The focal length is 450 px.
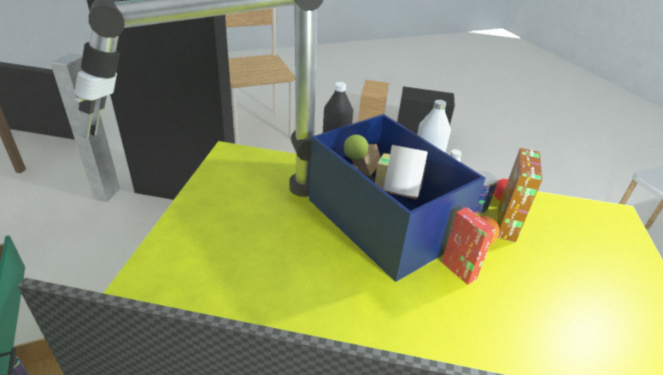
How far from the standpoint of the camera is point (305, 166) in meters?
1.316

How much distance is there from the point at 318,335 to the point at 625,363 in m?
0.664

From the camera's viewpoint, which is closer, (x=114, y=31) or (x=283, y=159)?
(x=114, y=31)

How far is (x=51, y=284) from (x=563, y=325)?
3.502ft

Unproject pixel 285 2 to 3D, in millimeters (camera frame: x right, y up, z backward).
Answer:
(-104, 419, -1032)

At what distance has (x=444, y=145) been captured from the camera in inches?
50.31

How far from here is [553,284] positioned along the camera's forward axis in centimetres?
114.8

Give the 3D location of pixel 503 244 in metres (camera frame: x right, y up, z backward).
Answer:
(0.475, -0.158, -1.253)

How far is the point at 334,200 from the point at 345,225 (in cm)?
7.5

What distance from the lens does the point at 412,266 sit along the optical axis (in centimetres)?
112.9

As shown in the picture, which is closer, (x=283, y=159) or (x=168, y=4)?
(x=168, y=4)

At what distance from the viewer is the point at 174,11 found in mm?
984

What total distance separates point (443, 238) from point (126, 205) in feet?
6.453

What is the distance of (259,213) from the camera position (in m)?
1.292

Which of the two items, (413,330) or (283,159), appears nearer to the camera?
(413,330)

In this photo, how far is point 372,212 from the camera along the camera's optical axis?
3.627 ft

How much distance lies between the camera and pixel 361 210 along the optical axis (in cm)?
114.0

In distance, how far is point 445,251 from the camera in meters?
1.156

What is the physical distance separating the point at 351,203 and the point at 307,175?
0.734 feet

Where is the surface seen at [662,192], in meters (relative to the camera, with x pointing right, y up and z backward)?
(1.555, -0.024, -2.132)

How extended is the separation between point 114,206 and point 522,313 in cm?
219.2
